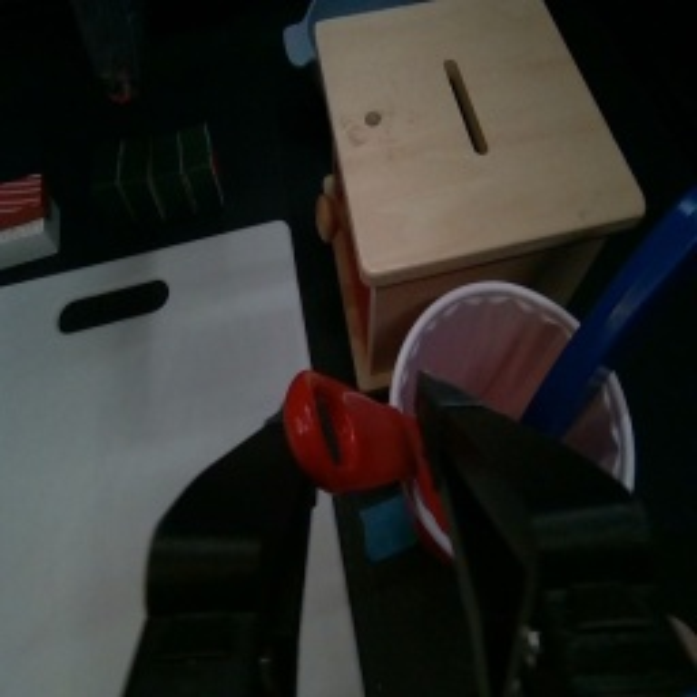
Q1. Which object lies further away from the lens, the red cup near [502, 382] or point [50, 167]? Answer in a sentence.
A1. Of the pair the red cup near [502, 382] and point [50, 167], the one farther out is point [50, 167].

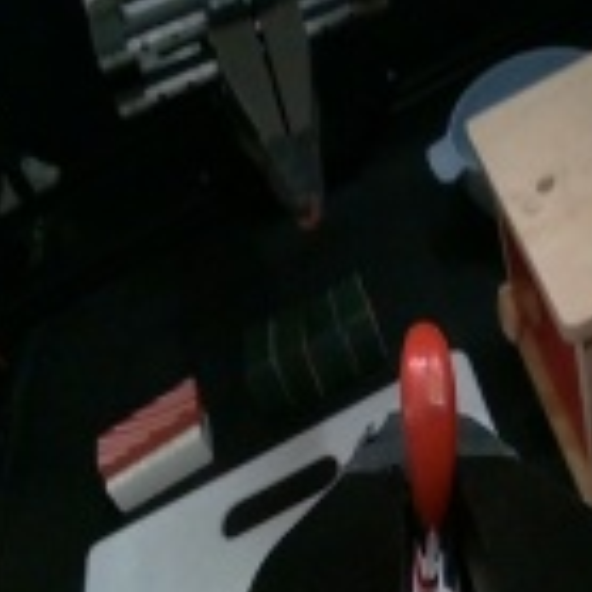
Q2. Which object lies further away from the lens, point [2, 210] or point [287, 487]? Answer in a sentence.
A2. Of the pair point [2, 210] and point [287, 487], the one farther out is point [2, 210].

